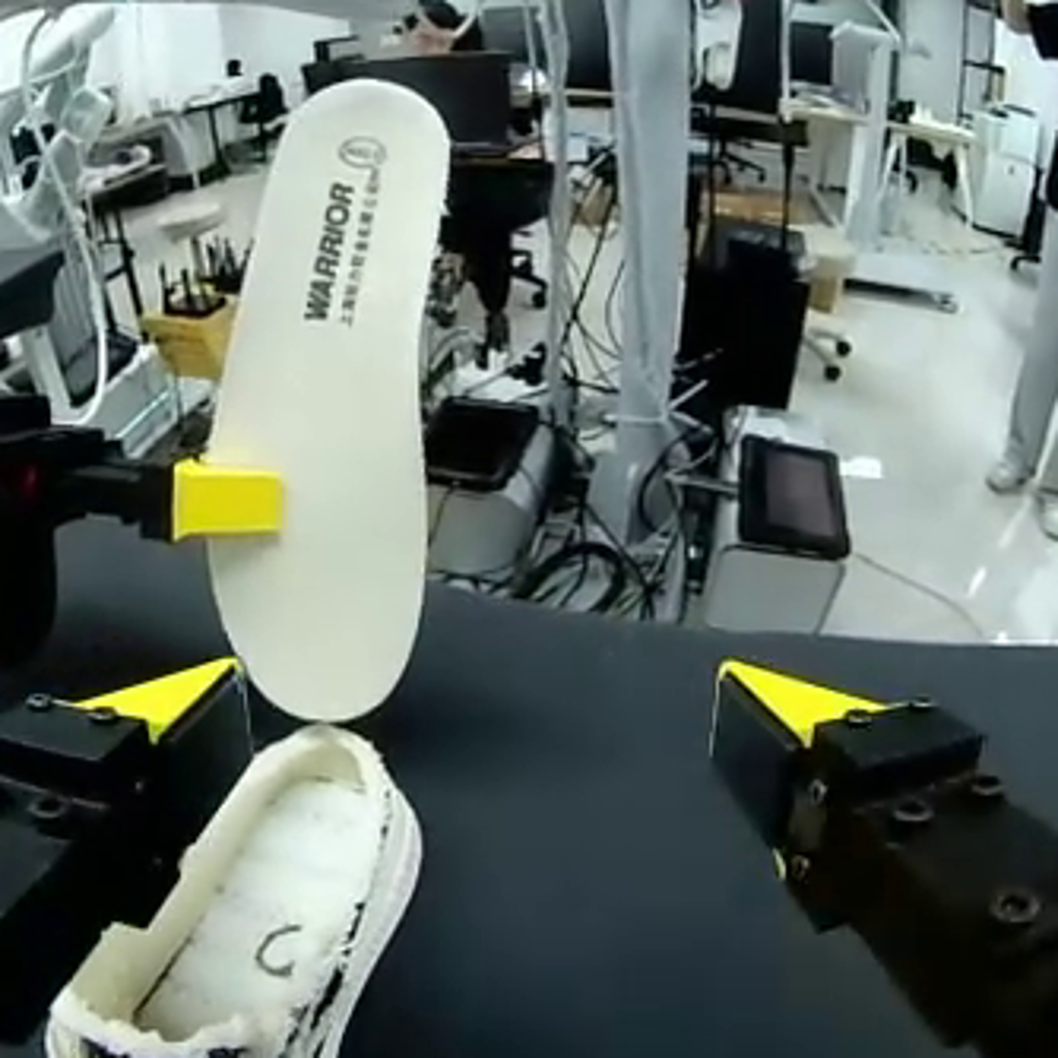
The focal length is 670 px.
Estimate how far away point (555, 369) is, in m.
1.231
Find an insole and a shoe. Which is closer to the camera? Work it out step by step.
Insole: pixel (327, 438), depth ≈ 23.5 cm
Shoe: pixel (245, 980), depth ≈ 18.5 cm
Comparison: 18.5 < 23.5
Closer: shoe
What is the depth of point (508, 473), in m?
1.146
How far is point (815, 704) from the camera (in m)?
0.074
